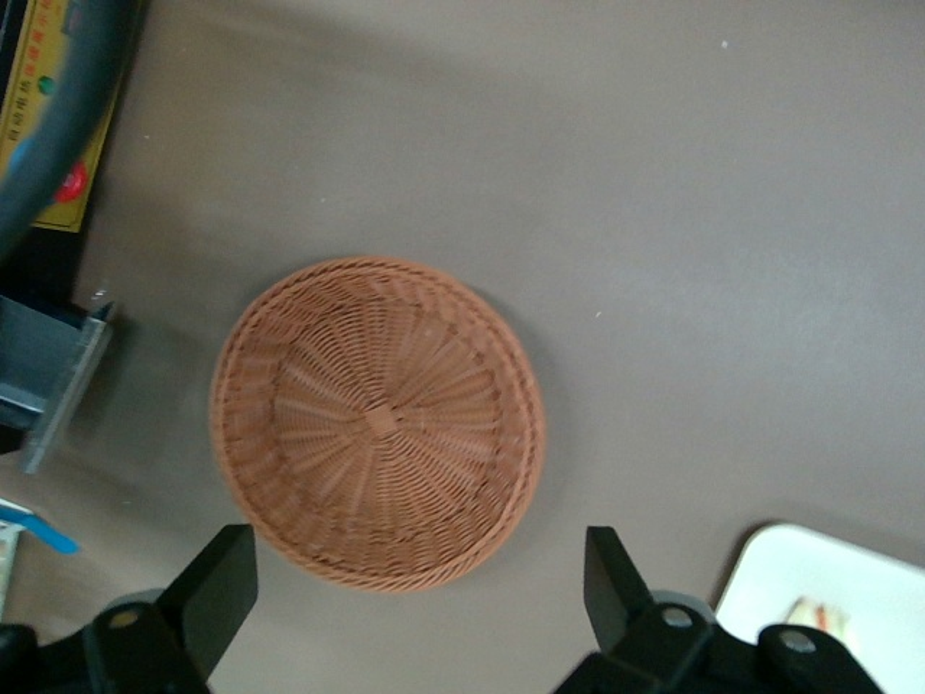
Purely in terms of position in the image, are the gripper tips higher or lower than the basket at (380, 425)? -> Lower.
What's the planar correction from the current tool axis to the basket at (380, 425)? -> Left 6.4 centimeters; down 7.0 centimeters.
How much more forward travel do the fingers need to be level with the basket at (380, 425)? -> 34.3 centimeters.
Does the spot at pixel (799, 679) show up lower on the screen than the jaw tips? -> Yes.
